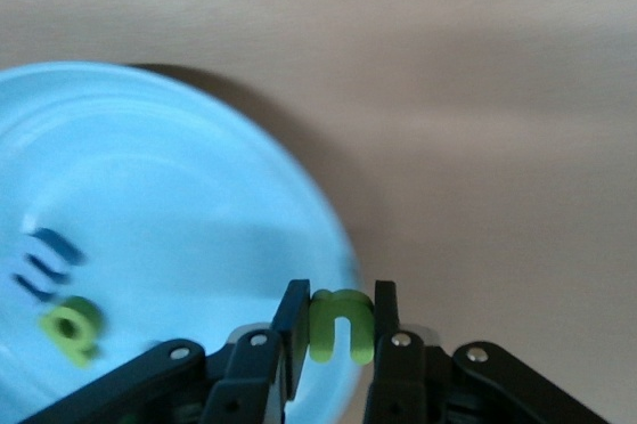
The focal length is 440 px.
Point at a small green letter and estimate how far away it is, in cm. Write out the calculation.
Location: (74, 321)
Opposite edges: (56, 307), (96, 346)
Span in the image = sqrt((96 - 56)**2 + (346 - 307)**2) = 56 px
Physical span ~ 2.6 cm
Distance = focal length * physical span / span in the image = 440 * 2.6 / 56 = 20.4 cm
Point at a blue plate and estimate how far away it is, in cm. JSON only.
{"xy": [188, 218], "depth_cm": 18.9}
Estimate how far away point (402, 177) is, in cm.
18.5
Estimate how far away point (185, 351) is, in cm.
11.0
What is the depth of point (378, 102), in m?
0.177
